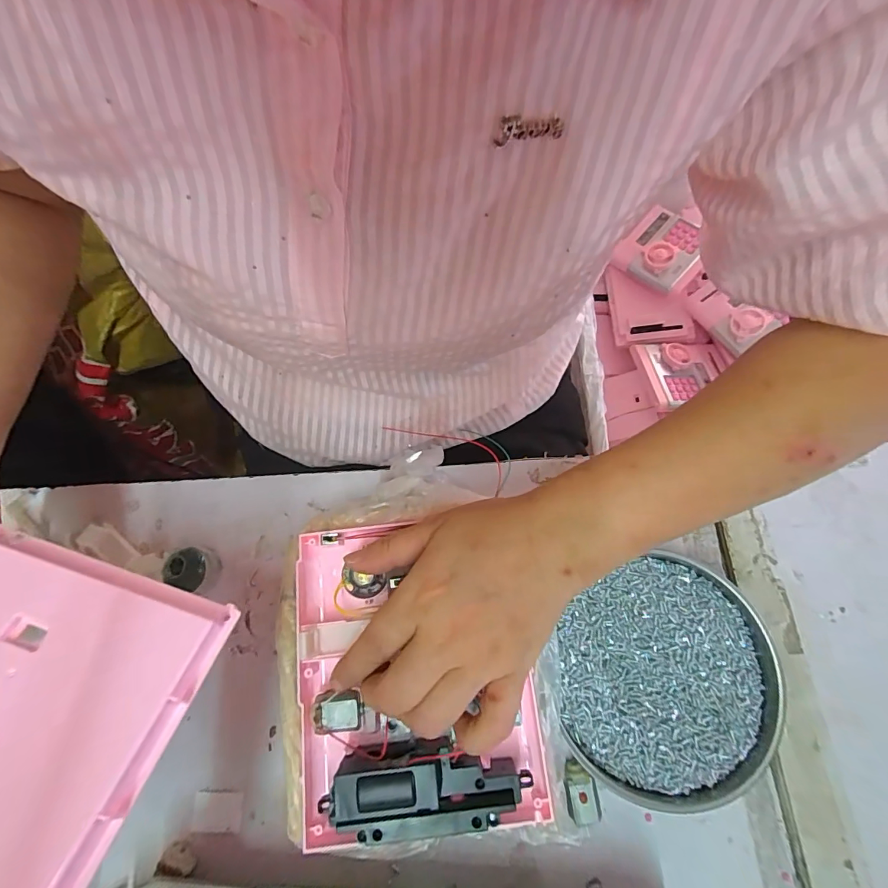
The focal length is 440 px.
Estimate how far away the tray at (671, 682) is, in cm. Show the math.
Opposite edges: (670, 552), (670, 814)
Physical size ≈ 15.9 cm
Apparent size = 814 - 552 = 262 px
Distance from the camera = focal length · physical size / apparent size = 440 · 15.9 / 262 = 26.7 cm
